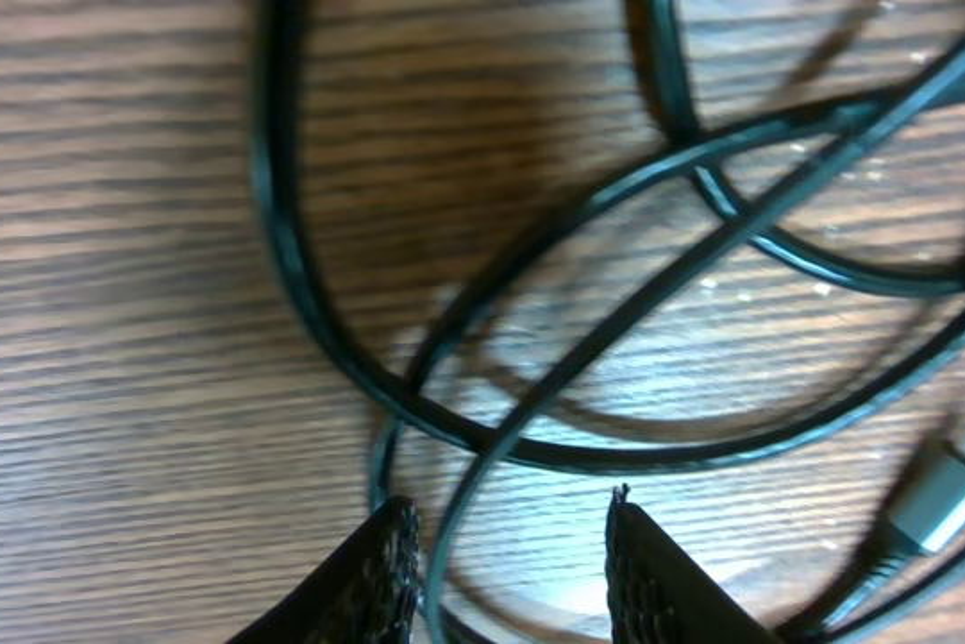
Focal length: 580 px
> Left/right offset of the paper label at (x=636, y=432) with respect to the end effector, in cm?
not in view
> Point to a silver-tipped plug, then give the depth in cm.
(x=956, y=483), 11.2 centimeters
